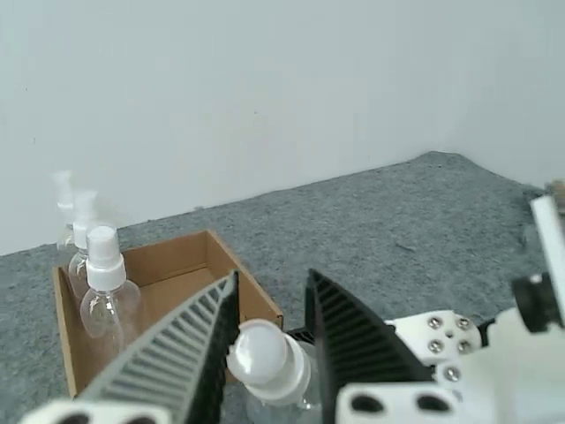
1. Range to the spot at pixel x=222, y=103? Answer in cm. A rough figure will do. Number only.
56
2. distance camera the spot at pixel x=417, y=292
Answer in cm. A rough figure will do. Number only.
47
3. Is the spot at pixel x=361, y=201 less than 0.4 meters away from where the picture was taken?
nope
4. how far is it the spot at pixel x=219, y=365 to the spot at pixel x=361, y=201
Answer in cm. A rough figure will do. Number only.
59
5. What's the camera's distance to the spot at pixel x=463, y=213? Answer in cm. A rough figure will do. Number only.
65
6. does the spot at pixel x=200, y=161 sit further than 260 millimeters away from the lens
yep
